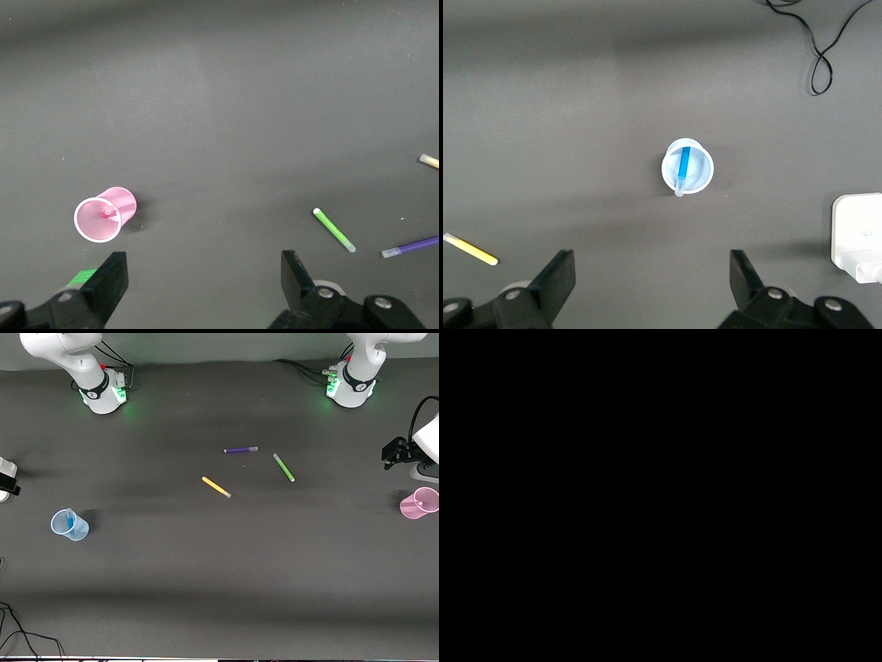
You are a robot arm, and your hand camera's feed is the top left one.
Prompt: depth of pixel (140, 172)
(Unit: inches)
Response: roughly 22.8 in

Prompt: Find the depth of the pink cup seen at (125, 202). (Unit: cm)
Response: roughly 54.4 cm

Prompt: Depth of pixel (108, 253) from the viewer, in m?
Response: roughly 0.615 m

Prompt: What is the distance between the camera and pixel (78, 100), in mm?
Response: roughly 552 mm

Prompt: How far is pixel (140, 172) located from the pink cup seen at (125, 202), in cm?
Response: roughly 7.2 cm

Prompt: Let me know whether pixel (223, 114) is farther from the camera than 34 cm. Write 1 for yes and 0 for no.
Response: 1

